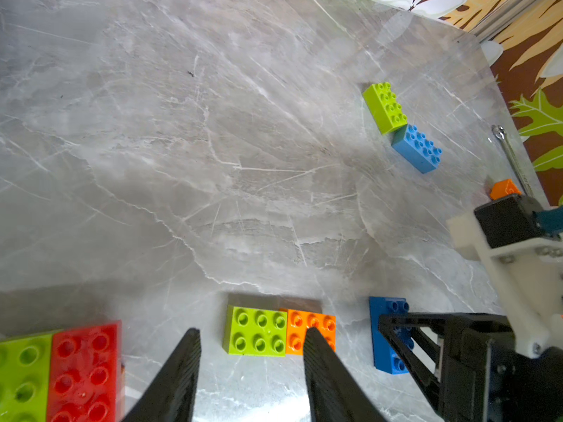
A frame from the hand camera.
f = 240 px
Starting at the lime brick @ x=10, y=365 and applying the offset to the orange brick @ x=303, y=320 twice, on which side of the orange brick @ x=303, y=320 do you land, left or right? Right
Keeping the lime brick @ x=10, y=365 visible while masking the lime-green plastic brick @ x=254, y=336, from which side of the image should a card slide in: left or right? Right
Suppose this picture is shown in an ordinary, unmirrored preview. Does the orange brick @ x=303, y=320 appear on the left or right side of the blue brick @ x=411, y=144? Left
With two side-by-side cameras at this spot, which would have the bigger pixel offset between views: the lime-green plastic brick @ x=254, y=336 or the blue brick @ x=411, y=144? The lime-green plastic brick
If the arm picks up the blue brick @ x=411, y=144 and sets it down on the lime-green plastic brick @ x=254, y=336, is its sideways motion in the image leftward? Yes
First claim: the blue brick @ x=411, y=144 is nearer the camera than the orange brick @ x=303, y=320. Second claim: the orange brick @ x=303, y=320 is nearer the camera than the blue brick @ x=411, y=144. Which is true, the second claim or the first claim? The second claim
